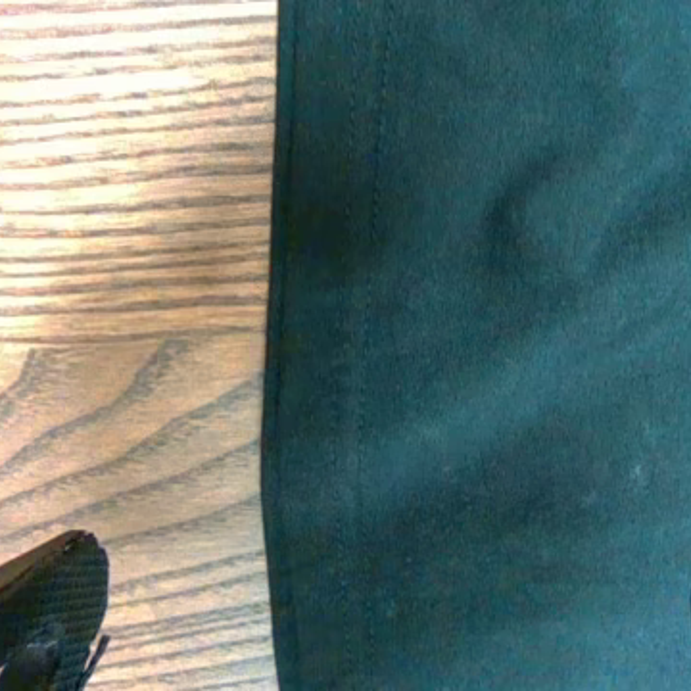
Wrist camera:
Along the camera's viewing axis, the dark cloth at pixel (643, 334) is 13.8 centimeters out.
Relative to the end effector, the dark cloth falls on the right.
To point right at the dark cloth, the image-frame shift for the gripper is up.
